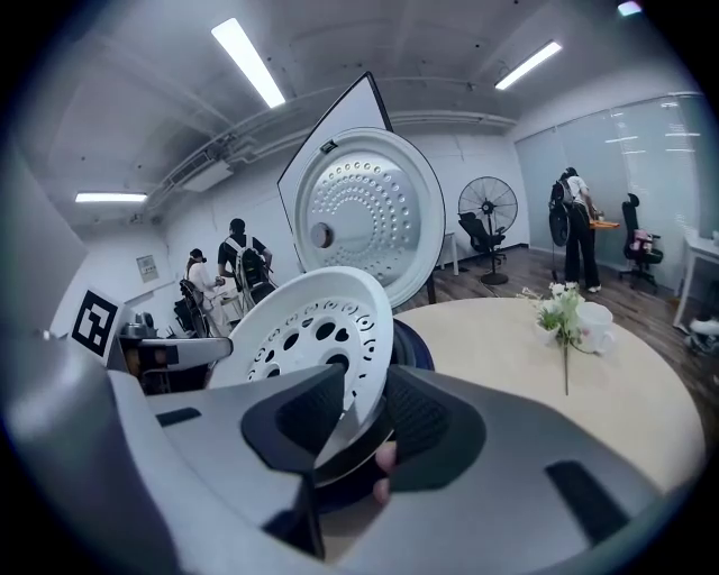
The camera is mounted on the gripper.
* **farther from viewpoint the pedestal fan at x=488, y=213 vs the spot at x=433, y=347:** the pedestal fan at x=488, y=213
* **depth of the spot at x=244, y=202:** 264.4 cm
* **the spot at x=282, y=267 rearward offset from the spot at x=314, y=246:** 271.5 cm
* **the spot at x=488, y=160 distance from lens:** 249.3 cm
